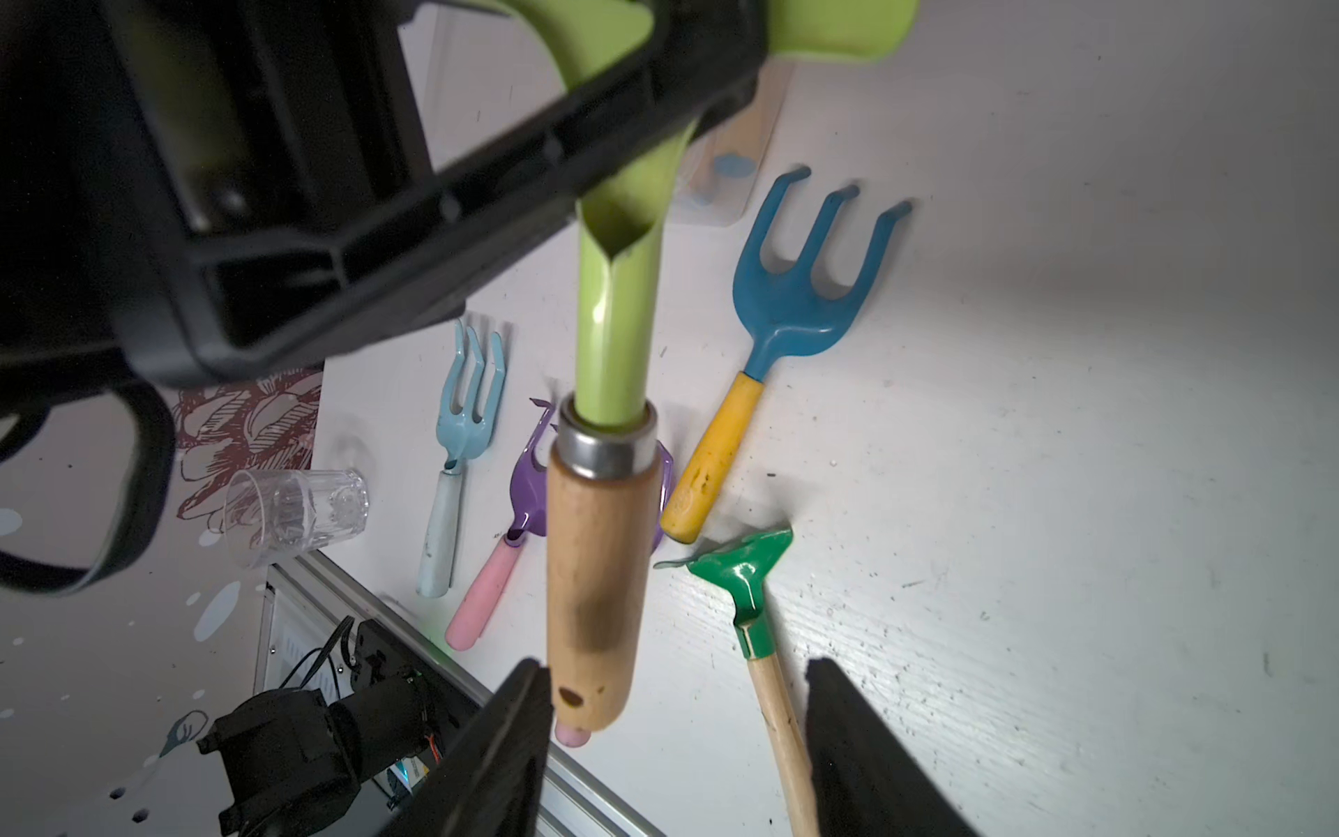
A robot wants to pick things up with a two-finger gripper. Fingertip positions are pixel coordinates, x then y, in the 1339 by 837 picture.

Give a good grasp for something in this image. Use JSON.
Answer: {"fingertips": [[729, 362], [790, 384]]}

